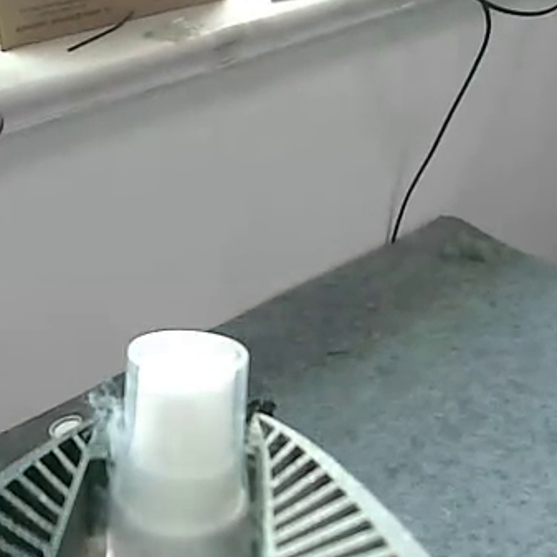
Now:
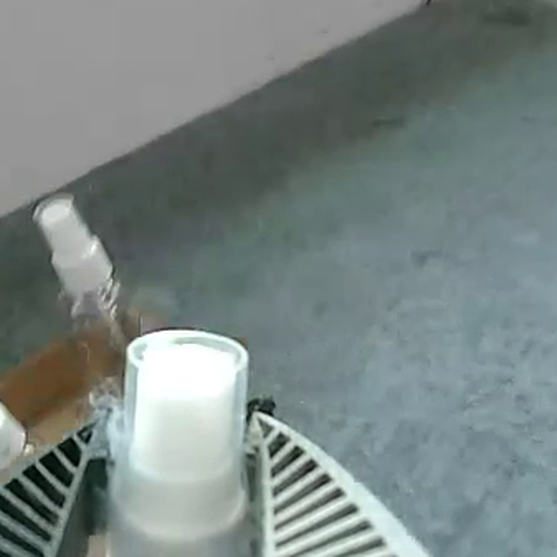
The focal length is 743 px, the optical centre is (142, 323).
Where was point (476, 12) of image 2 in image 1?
[435, 251]
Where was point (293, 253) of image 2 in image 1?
hidden
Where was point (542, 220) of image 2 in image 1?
[500, 438]
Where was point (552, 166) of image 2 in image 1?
[507, 388]
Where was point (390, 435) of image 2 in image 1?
out of view
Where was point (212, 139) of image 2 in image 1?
hidden
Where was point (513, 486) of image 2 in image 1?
out of view
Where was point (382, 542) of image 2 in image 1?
on the gripper
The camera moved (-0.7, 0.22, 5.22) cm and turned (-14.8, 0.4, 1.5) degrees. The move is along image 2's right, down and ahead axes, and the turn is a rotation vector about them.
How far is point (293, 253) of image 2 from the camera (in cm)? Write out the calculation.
Match in image 1: hidden, so can't triangulate
Estimated depth ≈ 48.1 cm
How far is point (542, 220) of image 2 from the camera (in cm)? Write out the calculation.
Match in image 1: (500, 438)
Lens distortion: small
Corrected for the turn = (500, 438) rotated by (14.8, -0.4, -1.5) degrees = (492, 236)
Shift in x = 492 − 542 = -50 px
Pixels from centre = 492 − 142 = 350 px
Depth = (focal length × move right − pixels from centre × move ahead) ÷ shift = (743 × (-0.7) − 350 × 5.22) ÷ (-50) = (-520.1 − 1827) ÷ (-50) = -2347.1 ÷ (-50) = 46.9 cm
